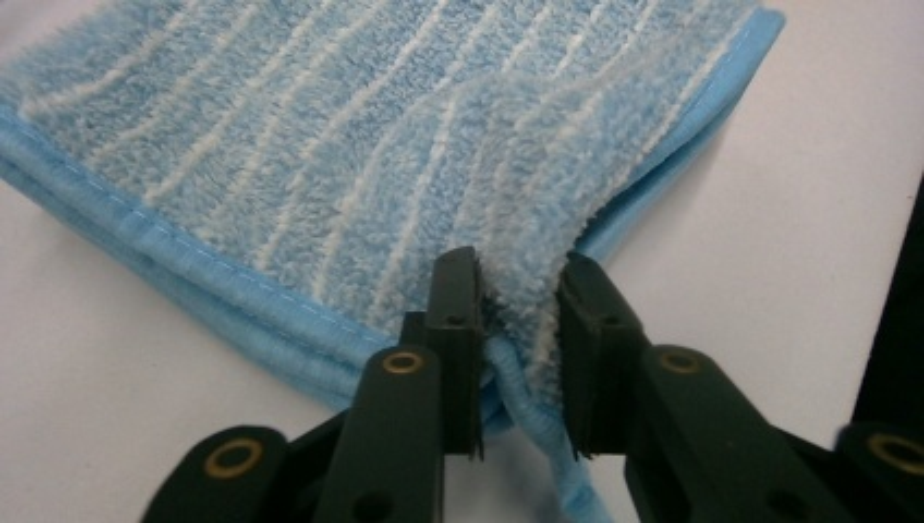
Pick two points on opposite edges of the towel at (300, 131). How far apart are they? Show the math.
Physical size ~ 13.5 cm
Opposite edges: (43, 41), (617, 243)
Size in the image = sqrt((617 - 43)**2 + (243 - 41)**2) = 609 px
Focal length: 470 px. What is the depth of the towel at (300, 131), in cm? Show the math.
Depth = focal length * physical size / size in the image = 470 * 13.5 / 609 = 10.4 cm
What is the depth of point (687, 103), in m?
0.101
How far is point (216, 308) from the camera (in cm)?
10.1
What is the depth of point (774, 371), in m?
0.129
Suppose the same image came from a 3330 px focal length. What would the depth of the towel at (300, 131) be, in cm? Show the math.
Depth = focal length * physical size / size in the image = 3330 * 13.5 / 609 = 73.8 cm
